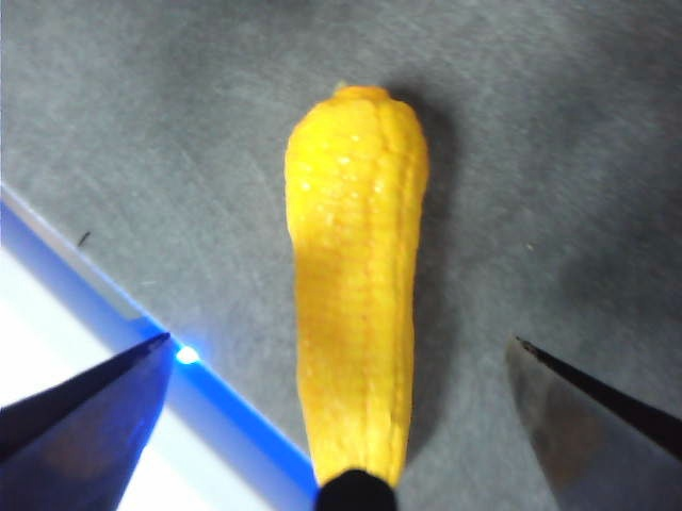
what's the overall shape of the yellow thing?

long and tapered

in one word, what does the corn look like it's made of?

plastic

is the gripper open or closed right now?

open

